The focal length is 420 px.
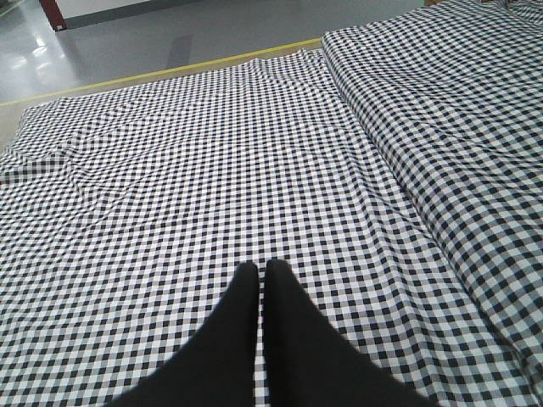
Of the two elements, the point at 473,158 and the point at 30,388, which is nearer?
the point at 30,388

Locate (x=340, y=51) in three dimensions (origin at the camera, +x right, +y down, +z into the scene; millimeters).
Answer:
(222, -379, 1190)

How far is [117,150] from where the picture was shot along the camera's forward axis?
1107 mm

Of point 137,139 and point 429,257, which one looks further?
point 137,139

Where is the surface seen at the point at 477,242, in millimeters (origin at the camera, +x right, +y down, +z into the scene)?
(284, 75, 560)

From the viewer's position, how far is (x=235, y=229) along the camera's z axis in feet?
2.532

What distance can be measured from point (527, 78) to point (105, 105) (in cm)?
115.6

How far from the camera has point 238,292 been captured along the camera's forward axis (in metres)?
0.097

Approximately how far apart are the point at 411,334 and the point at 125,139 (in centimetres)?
88.7

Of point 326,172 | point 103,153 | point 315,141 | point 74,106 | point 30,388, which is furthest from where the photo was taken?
point 74,106

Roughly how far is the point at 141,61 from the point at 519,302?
331.7 cm

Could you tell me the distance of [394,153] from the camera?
78.7 cm

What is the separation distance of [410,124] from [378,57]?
366mm

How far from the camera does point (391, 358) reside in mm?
525

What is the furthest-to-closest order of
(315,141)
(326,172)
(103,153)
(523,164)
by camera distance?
1. (103,153)
2. (315,141)
3. (326,172)
4. (523,164)

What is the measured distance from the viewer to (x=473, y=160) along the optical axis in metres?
0.675

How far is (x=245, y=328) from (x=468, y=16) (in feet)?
4.120

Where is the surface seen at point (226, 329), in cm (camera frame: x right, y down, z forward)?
(-0.7, 2.8, 8.2)

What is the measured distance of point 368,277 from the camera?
0.626 m

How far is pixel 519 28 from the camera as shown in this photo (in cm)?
99.5

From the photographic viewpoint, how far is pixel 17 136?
1.312 metres

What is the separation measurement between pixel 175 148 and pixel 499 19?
870 mm
